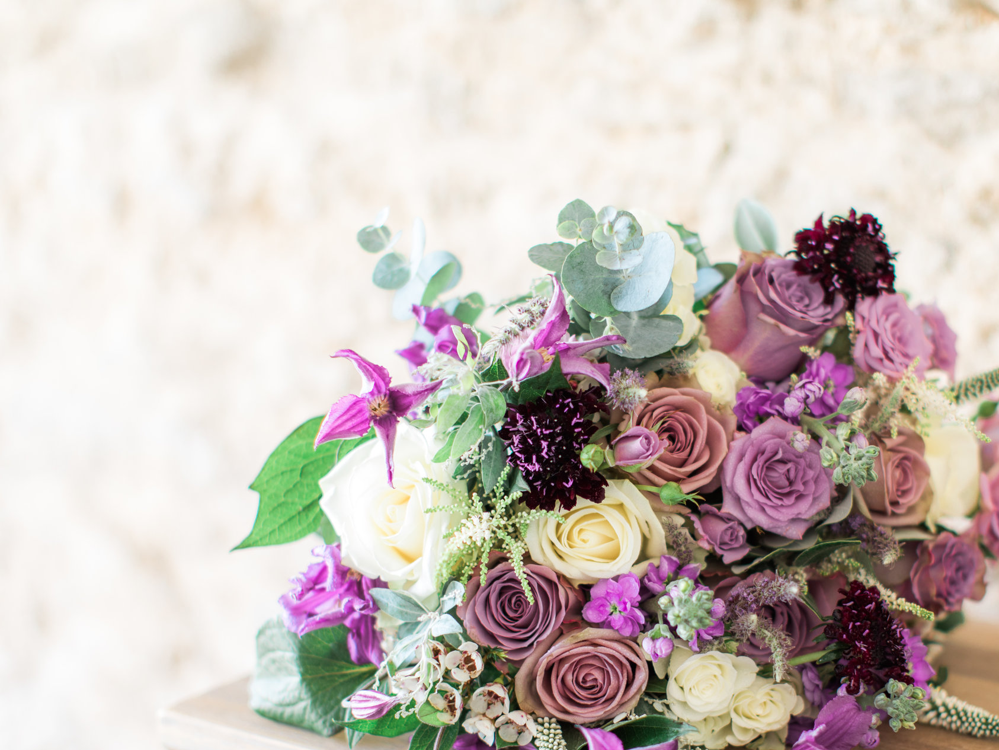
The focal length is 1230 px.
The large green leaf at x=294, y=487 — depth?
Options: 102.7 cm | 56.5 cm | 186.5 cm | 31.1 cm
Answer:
56.5 cm
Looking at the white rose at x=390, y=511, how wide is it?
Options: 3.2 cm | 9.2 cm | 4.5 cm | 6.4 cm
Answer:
6.4 cm
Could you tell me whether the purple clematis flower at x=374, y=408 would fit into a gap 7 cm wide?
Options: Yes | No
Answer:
Yes
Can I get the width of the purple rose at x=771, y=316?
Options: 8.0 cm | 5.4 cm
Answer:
5.4 cm
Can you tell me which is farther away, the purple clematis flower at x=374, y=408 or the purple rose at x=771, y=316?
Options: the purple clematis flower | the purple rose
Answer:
the purple rose
